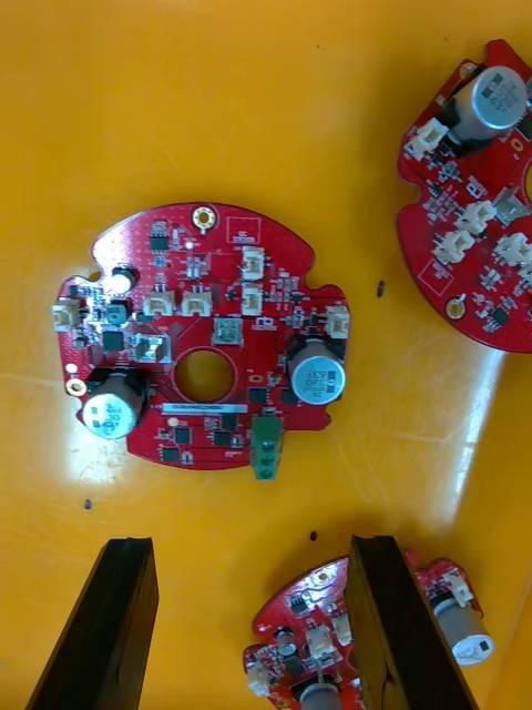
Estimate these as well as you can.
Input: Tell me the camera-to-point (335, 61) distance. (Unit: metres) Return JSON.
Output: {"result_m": 0.131}
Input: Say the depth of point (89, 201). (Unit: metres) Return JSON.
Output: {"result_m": 0.137}
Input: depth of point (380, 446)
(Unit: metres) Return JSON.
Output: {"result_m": 0.159}
